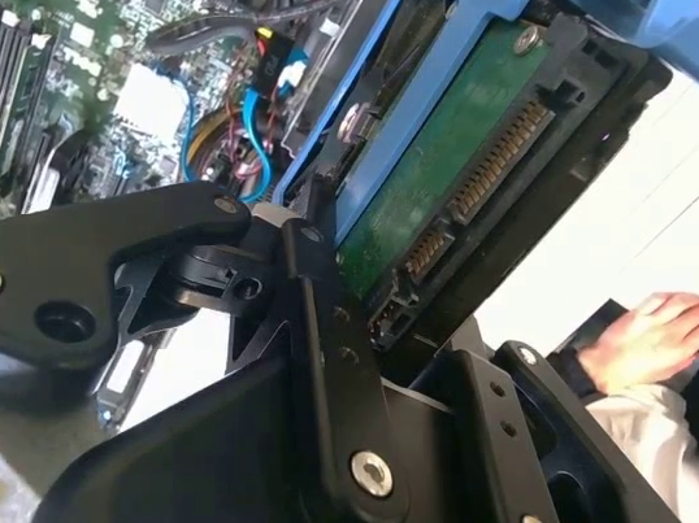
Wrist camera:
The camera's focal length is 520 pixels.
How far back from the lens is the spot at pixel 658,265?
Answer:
~23.8in
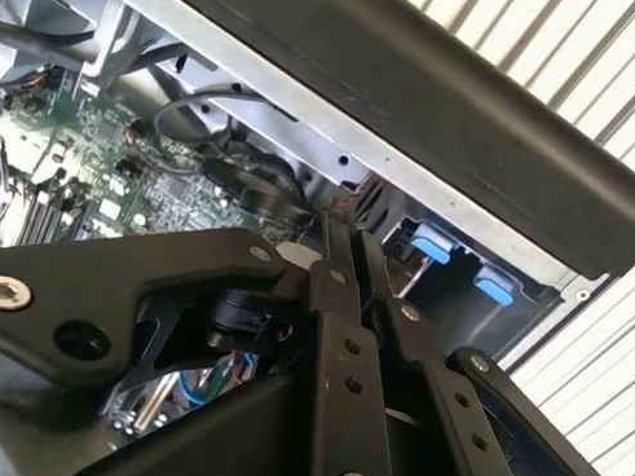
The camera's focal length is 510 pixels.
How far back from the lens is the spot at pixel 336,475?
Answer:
~2.5in
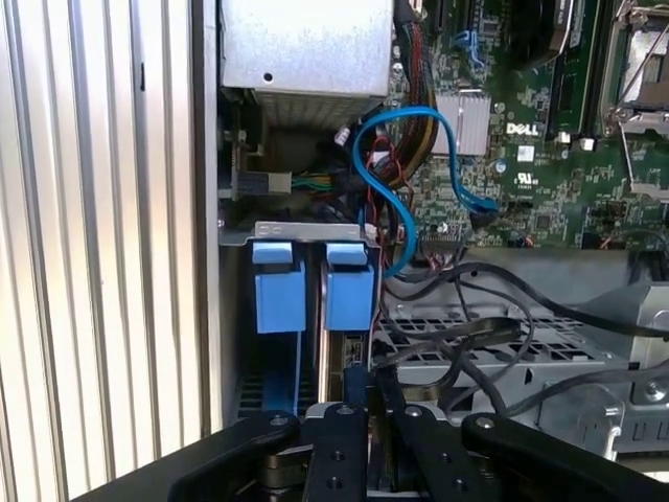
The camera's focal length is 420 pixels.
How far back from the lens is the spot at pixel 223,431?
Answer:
~3.8in
